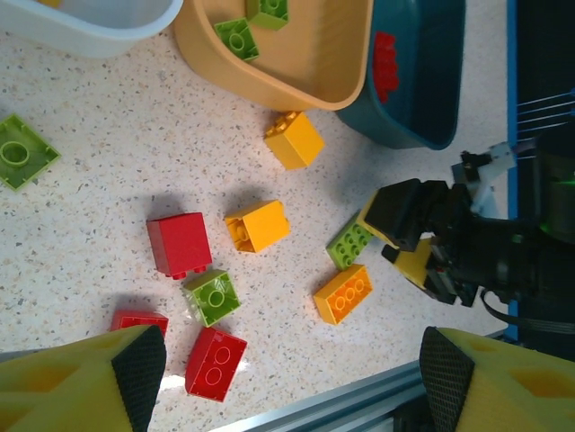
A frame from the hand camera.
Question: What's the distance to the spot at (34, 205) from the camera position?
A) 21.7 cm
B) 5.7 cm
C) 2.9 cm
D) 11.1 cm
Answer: A

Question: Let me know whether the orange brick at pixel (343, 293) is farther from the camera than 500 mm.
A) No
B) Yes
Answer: A

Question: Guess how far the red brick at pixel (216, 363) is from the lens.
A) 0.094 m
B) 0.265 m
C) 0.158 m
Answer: B

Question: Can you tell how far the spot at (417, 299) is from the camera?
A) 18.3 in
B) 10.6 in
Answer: A

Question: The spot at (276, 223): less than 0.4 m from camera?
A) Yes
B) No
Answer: A

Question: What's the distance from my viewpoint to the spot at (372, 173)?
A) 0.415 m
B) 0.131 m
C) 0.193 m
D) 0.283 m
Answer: A

